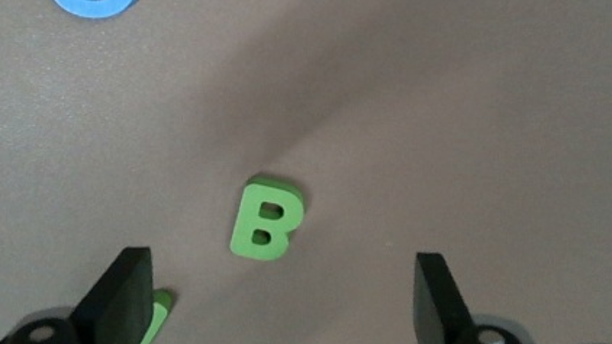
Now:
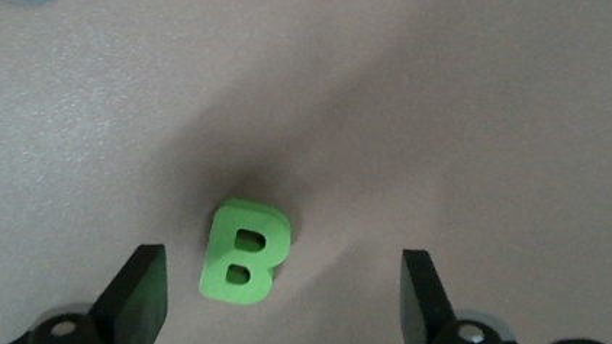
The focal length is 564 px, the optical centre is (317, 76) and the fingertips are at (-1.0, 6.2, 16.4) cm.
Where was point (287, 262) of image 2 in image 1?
[301, 226]
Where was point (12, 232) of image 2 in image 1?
[78, 201]
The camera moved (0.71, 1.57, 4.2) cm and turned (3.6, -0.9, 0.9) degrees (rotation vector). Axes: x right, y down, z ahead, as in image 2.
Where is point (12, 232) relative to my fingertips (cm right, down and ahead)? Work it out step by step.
Same point in image 1: (78, 201)
Lens distortion: small
Without the rotation = (78, 201) rotated by (-3.6, 0.9, -0.9) degrees = (87, 242)
Shift in x = 87 - 12 = 75 px
Pixels from centre = 87 - 317 = -230 px
Depth = (focal length * move right - pixels from centre * move ahead) / shift = (564 * 0.71 - (-230) * 4.2) / 75 = (400.44 - (-966)) / 75 = 1366.44 / 75 = 18.2 cm
Right of the camera = (x - centre x) * depth / focal length = (12 - 317) * 18.2 / 564 = -9.8 cm
Down from the camera = (y - centre y) * depth / focal length = (232 - 76) * 18.2 / 564 = 5.0 cm
From the fingertips = (right, down, depth) - fingertips = (-9.8, 5.0, 18.2) - (-1.0, 6.2, 16.4) = (-8.8, -1.2, 1.8) cm
Would closing now pinch that exact spot? no
